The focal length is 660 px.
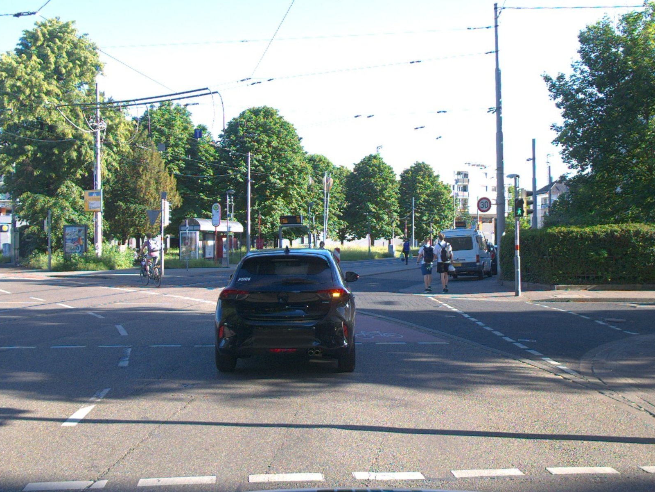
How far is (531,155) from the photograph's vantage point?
142ft

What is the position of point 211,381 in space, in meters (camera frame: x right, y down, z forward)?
(-1.29, 1.43, 7.34)

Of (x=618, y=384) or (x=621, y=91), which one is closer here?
(x=618, y=384)

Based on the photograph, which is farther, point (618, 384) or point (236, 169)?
point (236, 169)

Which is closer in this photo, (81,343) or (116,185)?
(81,343)

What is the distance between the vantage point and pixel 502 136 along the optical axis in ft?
86.4

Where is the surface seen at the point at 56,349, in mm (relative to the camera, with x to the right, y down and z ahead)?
(-3889, 1416, 9530)

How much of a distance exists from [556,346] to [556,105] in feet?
65.5

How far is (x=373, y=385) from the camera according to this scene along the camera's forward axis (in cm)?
721

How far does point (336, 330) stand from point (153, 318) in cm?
706

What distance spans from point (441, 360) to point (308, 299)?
95.2 inches

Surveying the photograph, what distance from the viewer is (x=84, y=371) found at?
7904 mm

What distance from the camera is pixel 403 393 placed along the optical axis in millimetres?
6724

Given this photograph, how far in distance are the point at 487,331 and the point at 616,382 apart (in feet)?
14.0

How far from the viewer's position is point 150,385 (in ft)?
23.5

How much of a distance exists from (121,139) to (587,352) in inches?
1554

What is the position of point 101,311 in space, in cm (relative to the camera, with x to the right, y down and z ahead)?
(-509, 141, 1497)

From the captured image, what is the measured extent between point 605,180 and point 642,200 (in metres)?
2.95

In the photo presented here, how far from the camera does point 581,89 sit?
26477mm

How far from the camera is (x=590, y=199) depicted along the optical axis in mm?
26866

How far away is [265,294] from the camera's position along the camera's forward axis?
7357 mm

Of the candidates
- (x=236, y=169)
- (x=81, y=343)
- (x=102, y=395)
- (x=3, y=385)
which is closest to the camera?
(x=102, y=395)

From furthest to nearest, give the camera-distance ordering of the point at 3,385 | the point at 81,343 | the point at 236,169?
1. the point at 236,169
2. the point at 81,343
3. the point at 3,385
